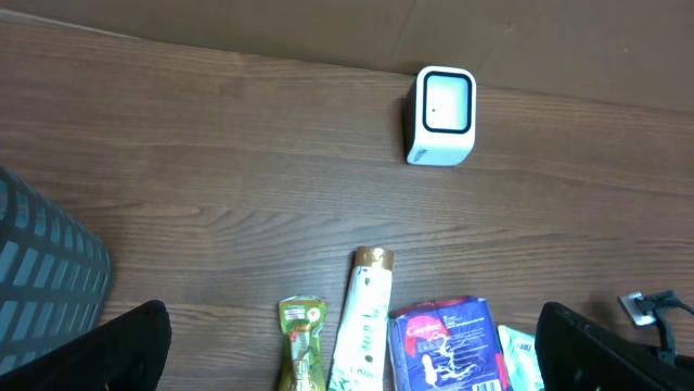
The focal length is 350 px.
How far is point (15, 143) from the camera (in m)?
0.45
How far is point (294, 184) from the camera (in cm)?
49.5
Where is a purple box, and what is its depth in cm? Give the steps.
Location: (447, 357)
Opposite edges: (390, 354), (498, 342)
Size in the image = √((498 − 390)² + (354 − 342)²) = 109 px
Physical size ≈ 12.9 cm
Distance = focal length × physical size ÷ size in the image = 350 × 12.9 ÷ 109 = 41.4 cm
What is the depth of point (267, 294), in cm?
44.3
